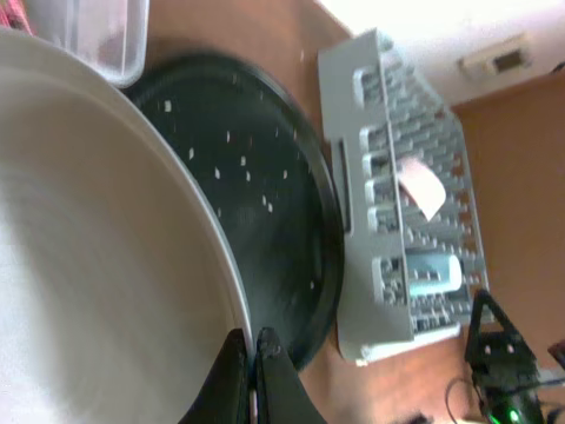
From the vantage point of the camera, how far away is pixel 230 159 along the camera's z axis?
0.42m

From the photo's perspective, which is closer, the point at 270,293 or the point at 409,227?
the point at 270,293

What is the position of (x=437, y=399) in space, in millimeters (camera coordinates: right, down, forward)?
(310, 378, 785)

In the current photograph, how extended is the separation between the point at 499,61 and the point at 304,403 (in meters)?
1.08

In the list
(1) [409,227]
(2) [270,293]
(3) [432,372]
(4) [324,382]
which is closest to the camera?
(2) [270,293]

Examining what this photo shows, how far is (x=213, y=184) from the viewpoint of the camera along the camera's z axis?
39.2cm

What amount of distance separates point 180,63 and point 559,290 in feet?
2.89

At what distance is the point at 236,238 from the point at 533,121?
886 mm

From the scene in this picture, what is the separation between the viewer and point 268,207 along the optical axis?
459 millimetres

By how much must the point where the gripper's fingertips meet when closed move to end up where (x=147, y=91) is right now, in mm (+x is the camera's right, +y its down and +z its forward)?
(-117, -145, 248)

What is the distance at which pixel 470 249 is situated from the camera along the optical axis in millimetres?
892

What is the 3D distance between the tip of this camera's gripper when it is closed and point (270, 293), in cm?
34.2

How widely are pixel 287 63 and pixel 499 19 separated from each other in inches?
20.20

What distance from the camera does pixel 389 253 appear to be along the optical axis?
1.696 ft

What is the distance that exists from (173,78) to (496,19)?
0.73 meters

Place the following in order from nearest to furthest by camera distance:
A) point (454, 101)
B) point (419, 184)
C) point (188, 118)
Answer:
point (188, 118) → point (419, 184) → point (454, 101)

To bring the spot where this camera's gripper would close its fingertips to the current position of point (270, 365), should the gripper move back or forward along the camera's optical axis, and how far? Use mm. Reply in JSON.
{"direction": "back", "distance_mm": 23}

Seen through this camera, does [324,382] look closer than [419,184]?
Yes

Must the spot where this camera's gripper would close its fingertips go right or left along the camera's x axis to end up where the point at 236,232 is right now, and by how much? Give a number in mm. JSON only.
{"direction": "left", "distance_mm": 43}

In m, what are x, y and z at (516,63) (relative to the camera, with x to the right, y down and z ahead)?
(0.555, -0.355, 0.943)

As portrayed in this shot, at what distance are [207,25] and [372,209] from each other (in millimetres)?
318

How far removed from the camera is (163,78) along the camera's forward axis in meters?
0.36

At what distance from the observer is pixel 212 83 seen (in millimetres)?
420

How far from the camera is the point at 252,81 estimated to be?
0.46 meters

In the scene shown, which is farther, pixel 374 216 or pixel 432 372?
pixel 432 372

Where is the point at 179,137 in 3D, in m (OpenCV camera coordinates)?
(-0.102, -0.073, 0.369)

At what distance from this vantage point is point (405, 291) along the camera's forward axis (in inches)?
19.60
